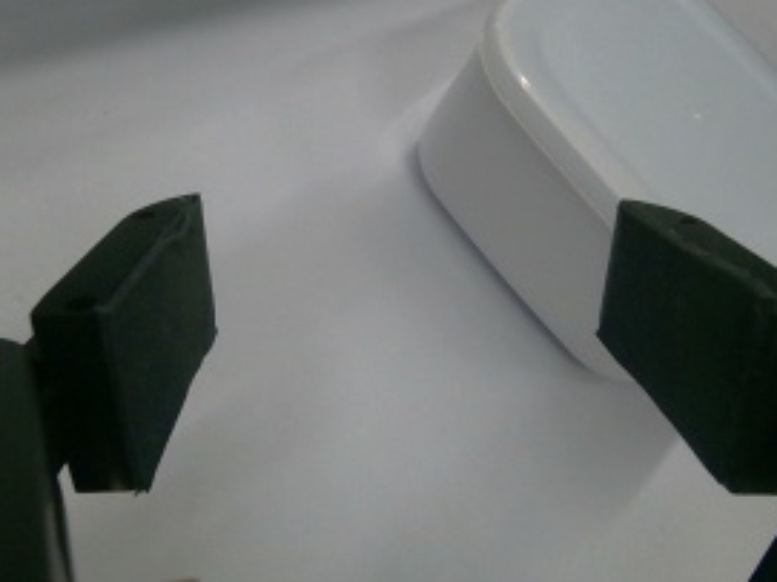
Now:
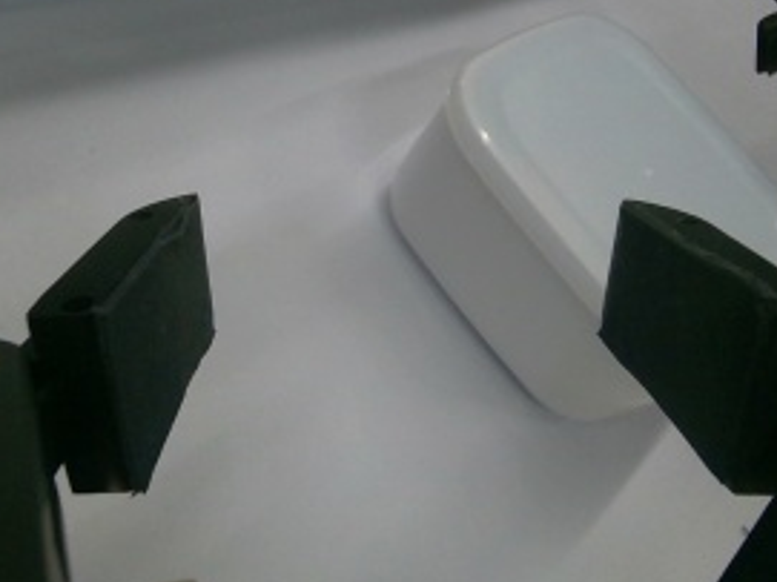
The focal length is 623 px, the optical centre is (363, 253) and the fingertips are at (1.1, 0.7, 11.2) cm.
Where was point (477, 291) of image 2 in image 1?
[514, 249]
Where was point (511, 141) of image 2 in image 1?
[552, 86]
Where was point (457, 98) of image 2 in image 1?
[492, 42]
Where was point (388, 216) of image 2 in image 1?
[417, 173]
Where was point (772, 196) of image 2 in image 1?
out of view
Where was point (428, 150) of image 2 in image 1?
[460, 101]
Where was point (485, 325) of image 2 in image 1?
[523, 285]
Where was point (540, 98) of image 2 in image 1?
[580, 39]
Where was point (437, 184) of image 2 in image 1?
[472, 136]
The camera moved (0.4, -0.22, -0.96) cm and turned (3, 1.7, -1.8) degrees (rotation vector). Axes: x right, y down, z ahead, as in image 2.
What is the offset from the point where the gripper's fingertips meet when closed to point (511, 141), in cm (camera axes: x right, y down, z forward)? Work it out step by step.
In image 1: (552, 86)
Lens distortion: small
Without the rotation = (552, 86) rotated by (-3, -1.7, 1.8) degrees = (534, 127)
Parallax in x = 534 - 511 = 23 px
Pixels from centre = 534 - 363 = 171 px
Depth = (focal length * move right - pixels from centre * move ahead) / parallax = (623 * 0.4 - 171 * (-0.96)) / 23 = (249.2 - (-164.16)) / 23 = 413.36 / 23 = 18.0 cm
Right of the camera = (x - centre x) * depth / focal length = (511 - 363) * 18.0 / 623 = 4.3 cm
Down from the camera = (y - centre y) * depth / focal length = (141 - 253) * 18.0 / 623 = -3.2 cm
Offset = (right, down, depth) - fingertips = (4.3, -3.2, 18.0) - (1.1, 0.7, 11.2) = (3.2, -3.9, 6.8) cm
Would the fingertips close on that exact spot? no
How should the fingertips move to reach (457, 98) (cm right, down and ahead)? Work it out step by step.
In image 1: (492, 42)
Lens distortion: small
Without the rotation = (492, 42) rotated by (-3, -1.7, 1.8) degrees = (477, 83)
Parallax in x = 477 - 457 = 20 px
Pixels from centre = 477 - 363 = 114 px
Depth = (focal length * move right - pixels from centre * move ahead) / parallax = (623 * 0.4 - 114 * (-0.96)) / 20 = (249.2 - (-109.44)) / 20 = 358.64 / 20 = 17.9 cm
Right of the camera = (x - centre x) * depth / focal length = (457 - 363) * 17.9 / 623 = 2.7 cm
Down from the camera = (y - centre y) * depth / focal length = (98 - 253) * 17.9 / 623 = -4.5 cm
Offset = (right, down, depth) - fingertips = (2.7, -4.5, 17.9) - (1.1, 0.7, 11.2) = (1.6, -5.2, 6.7) cm
Would the fingertips close on that exact spot? no
